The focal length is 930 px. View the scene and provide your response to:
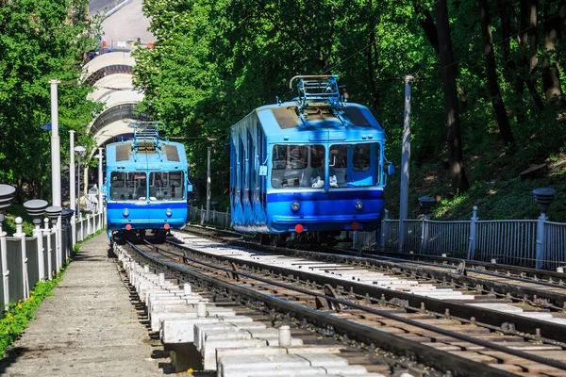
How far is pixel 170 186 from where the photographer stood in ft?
112

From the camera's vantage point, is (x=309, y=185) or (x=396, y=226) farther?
(x=396, y=226)

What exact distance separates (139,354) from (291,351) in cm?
370

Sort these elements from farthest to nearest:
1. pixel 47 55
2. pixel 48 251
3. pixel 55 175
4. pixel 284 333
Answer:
pixel 47 55
pixel 55 175
pixel 48 251
pixel 284 333

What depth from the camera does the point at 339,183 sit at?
23.4 meters

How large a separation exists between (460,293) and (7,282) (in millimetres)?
6860

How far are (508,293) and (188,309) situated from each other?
488 cm

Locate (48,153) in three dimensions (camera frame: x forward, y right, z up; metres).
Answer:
(63.22, -15.88, 2.40)

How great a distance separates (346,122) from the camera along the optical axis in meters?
23.5

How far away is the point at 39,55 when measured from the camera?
1719 inches

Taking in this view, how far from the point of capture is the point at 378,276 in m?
16.8

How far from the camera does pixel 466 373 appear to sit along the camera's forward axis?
6312 millimetres

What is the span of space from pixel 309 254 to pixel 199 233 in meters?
26.1

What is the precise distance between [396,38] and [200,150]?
23.2 metres

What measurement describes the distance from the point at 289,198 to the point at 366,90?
25.8 meters

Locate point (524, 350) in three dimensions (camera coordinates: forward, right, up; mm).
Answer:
(8016, 2070, -1390)

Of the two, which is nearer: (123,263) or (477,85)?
(123,263)

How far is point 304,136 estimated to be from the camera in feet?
75.2

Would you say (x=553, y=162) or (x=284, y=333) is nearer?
(x=284, y=333)

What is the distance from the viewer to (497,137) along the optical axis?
135 ft

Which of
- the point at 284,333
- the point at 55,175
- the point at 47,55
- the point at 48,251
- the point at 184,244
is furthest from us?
the point at 47,55

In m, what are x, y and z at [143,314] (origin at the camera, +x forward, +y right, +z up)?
(14.97, -2.23, -2.02)

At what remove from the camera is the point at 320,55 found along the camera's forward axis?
44.9 meters
